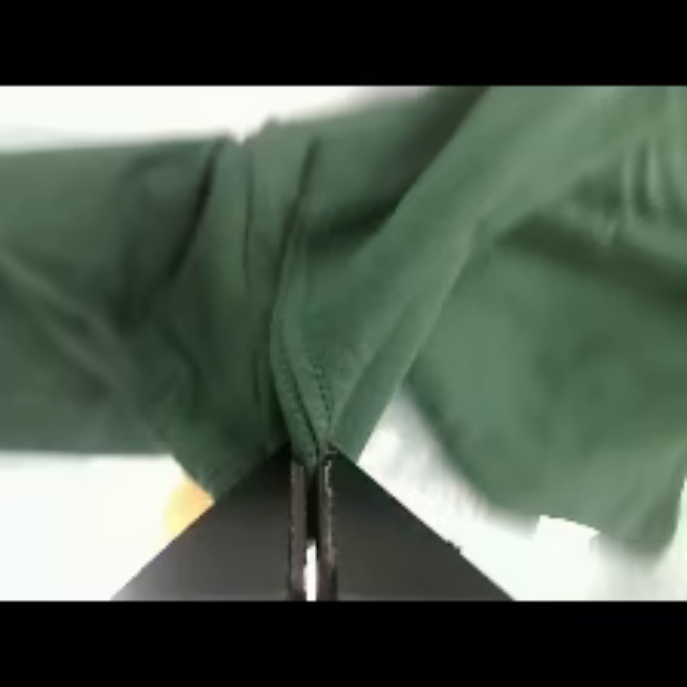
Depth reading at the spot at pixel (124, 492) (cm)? 25.6 centimetres
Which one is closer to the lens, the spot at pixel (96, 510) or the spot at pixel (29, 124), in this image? The spot at pixel (29, 124)
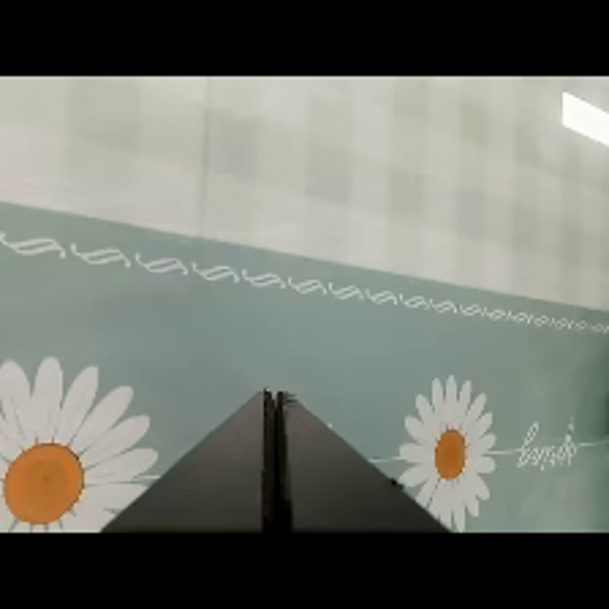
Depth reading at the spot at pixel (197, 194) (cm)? 37.4 centimetres
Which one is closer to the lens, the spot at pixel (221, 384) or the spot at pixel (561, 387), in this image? The spot at pixel (221, 384)
